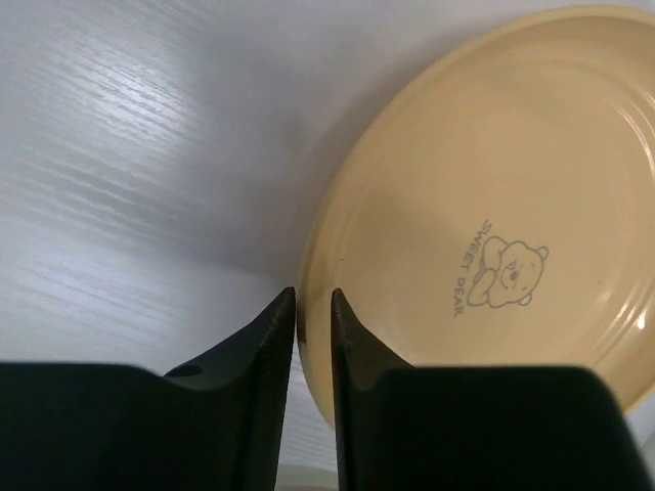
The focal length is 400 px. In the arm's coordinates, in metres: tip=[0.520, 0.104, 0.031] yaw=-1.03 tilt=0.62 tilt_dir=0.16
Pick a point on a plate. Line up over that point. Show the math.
Plate: pixel (485, 229)
Going straight down, the gripper lands at: (310, 292)
Error right in the image ~ 0.074 m
Error up in the image ~ 0.018 m
Image right, in the arm's axes = (cos(yaw), sin(yaw)) = (cos(-1.03), sin(-1.03)) = (0.515, -0.857)
Image up, in the arm's axes = (-sin(yaw), cos(yaw)) = (0.857, 0.515)
Move = error right * image right + error up * image up = 0.074 * (0.515, -0.857) + 0.018 * (0.857, 0.515) = (0.054, -0.054) m
Target = tip + move = (0.520, 0.104) + (0.054, -0.054) = (0.574, 0.050) m
Distance to move = sqrt(0.054**2 + (-0.054)**2) = 0.076 m
Lined up to begin with (within 0.02 m)? 0.076 >= 0.02, so no
